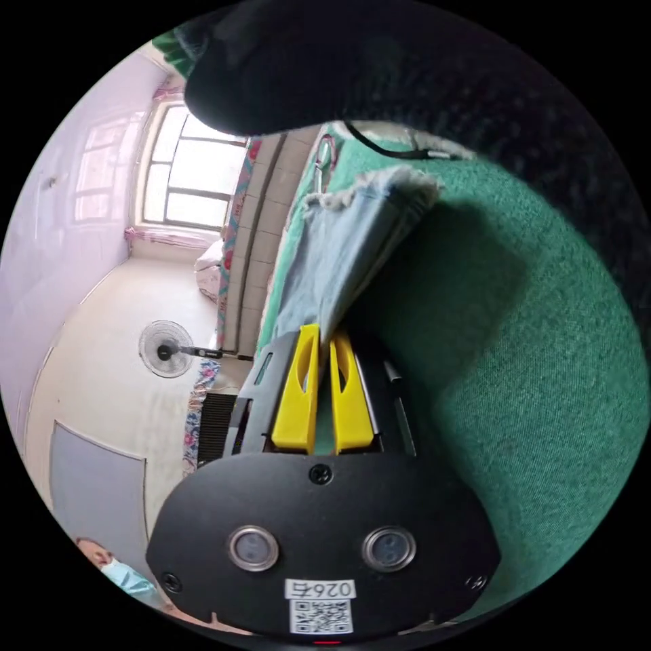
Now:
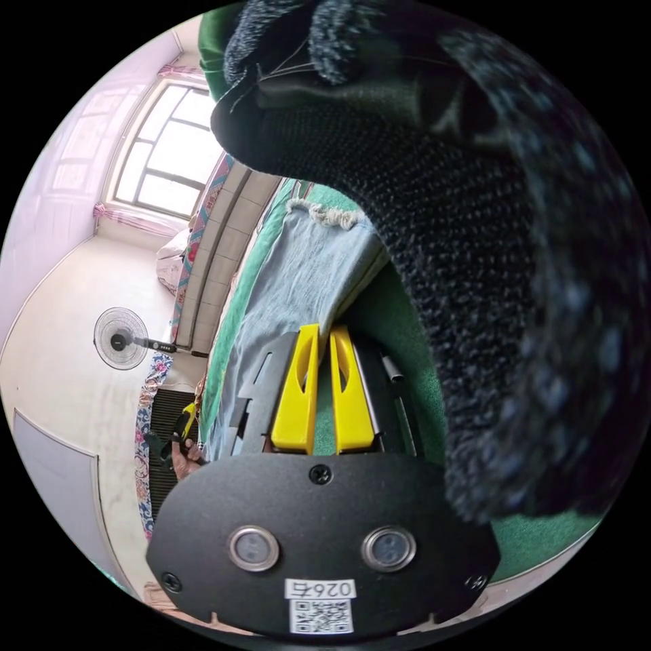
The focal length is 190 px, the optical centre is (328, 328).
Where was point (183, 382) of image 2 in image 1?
[232, 385]
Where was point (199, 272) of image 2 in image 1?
[237, 279]
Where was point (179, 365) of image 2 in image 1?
[227, 369]
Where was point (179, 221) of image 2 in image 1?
[211, 233]
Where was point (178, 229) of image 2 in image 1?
[211, 241]
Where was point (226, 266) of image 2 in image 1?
[262, 270]
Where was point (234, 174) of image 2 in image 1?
[255, 178]
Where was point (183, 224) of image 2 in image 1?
[216, 235]
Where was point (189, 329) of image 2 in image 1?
[234, 335]
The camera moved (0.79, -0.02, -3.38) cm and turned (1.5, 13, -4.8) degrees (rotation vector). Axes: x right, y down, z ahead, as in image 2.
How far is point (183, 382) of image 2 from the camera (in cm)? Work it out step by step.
Match in image 1: (232, 385)
Lens distortion: too large to triangulate
Estimated depth ≈ 152.5 cm
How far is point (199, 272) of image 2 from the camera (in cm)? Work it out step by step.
Match in image 1: (237, 279)
Lens distortion: too large to triangulate
Estimated depth ≈ 130.8 cm
